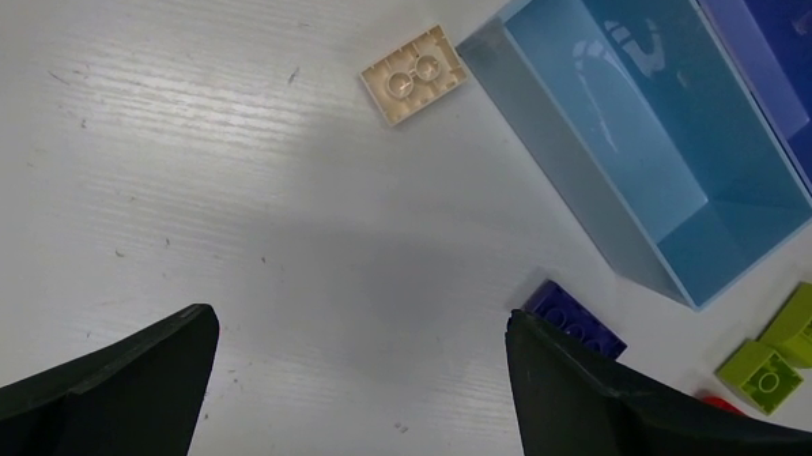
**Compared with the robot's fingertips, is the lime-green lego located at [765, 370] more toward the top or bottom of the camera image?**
bottom

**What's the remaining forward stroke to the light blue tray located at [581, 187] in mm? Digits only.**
117

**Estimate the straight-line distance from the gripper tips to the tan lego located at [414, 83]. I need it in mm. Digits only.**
157

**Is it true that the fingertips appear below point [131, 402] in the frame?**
no

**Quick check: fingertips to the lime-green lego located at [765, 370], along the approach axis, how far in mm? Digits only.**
73

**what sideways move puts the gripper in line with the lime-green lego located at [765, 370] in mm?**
right: 244

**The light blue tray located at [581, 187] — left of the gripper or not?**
no

